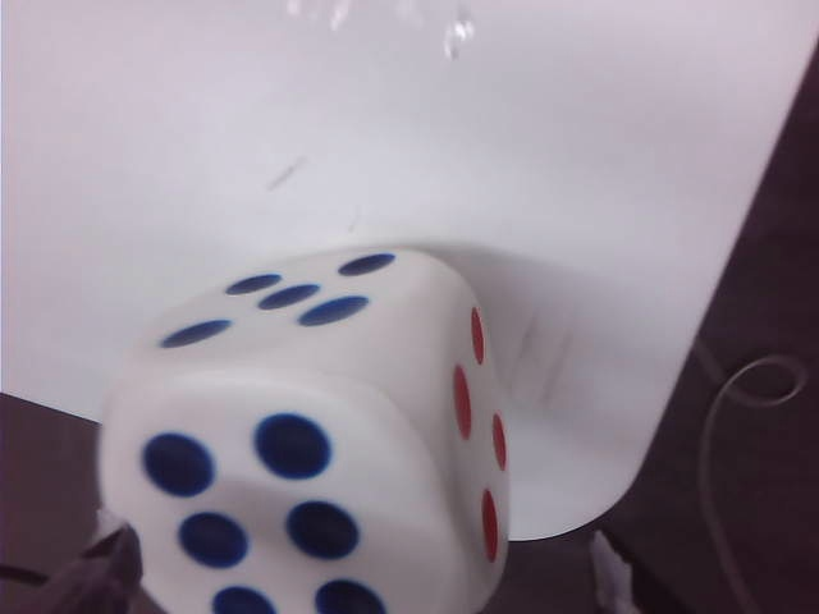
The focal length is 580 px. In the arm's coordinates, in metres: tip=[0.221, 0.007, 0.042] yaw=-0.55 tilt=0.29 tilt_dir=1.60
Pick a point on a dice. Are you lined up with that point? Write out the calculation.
Dice: at (302, 444)
Going straight down, the gripper lands at: (380, 487)
Error right in the picture ~ -0.015 m
Error up in the picture ~ 0.007 m
Picture right, in the arm's axes = (cos(yaw), sin(yaw)) = (cos(-0.55), sin(-0.55)) = (0.853, -0.523)
Picture up, in the arm's axes = (-sin(yaw), cos(yaw)) = (0.523, 0.853)
Move = error right * picture right + error up * picture up = -0.015 * (0.853, -0.523) + 0.007 * (0.523, 0.853) = (-0.009, 0.014) m
Target = tip + move = (0.221, 0.007) + (-0.009, 0.014) = (0.212, 0.021) m
Length of the move = sqrt((-0.009)**2 + 0.014**2) = 0.017 m
Lined up (within 0.02 m)? 0.017 < 0.02, so yes
